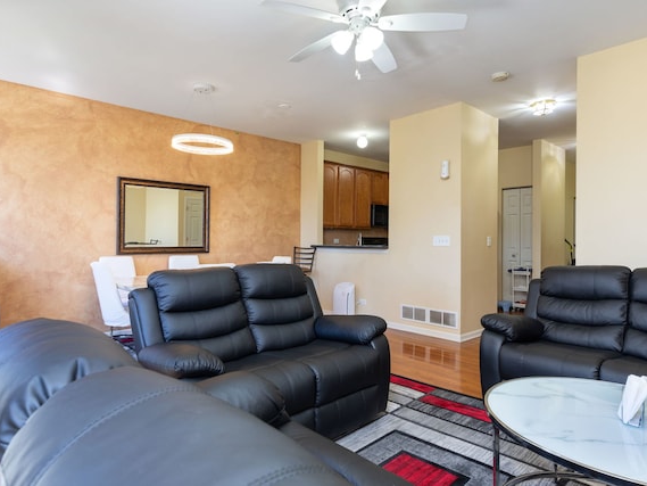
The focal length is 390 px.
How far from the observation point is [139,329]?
226 cm

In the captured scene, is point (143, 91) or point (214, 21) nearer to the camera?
point (214, 21)

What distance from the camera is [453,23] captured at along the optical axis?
2.39 m

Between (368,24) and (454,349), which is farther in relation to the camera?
(454,349)

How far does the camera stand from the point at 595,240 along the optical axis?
3.46m

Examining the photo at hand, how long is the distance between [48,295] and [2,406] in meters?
4.52

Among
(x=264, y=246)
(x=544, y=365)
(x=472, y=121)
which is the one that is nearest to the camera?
(x=544, y=365)

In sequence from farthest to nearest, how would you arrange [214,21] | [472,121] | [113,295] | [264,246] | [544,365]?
[264,246]
[472,121]
[113,295]
[214,21]
[544,365]

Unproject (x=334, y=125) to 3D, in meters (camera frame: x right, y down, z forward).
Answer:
(0.16, -1.69, 5.64)

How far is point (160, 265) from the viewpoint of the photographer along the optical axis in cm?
519

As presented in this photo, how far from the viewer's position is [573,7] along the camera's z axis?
2761 millimetres

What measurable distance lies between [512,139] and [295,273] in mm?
4999

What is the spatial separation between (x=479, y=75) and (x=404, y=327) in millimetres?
3118

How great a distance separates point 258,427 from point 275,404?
994 millimetres

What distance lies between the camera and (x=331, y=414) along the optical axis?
2207mm

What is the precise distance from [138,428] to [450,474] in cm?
197

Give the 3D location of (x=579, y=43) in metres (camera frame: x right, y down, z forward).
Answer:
(2.14, -1.66, 3.28)

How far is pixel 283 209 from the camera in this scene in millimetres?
6499

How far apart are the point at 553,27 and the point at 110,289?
181 inches

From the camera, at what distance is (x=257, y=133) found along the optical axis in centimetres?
605

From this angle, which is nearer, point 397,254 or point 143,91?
point 143,91

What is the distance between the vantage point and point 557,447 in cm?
136

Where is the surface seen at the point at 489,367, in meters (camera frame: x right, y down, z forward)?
(1.14, 0.86, 2.70)
